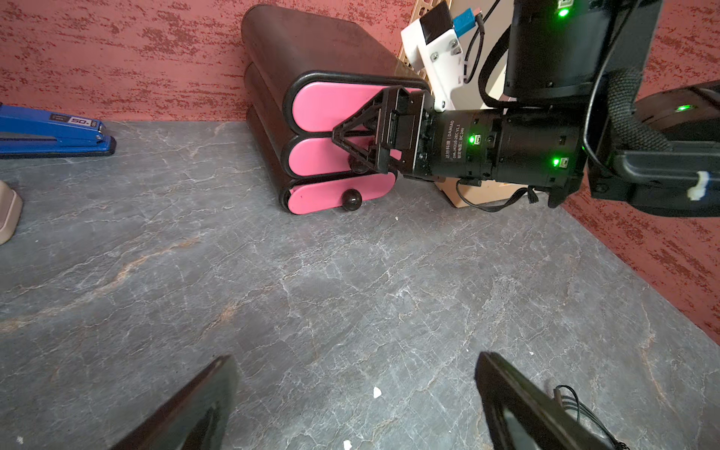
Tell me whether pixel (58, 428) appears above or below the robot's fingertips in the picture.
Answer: below
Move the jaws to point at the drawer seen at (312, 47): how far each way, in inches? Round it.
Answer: left 2 / up 5
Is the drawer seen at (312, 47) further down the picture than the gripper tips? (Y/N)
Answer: N
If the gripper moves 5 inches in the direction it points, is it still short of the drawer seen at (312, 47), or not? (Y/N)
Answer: Y
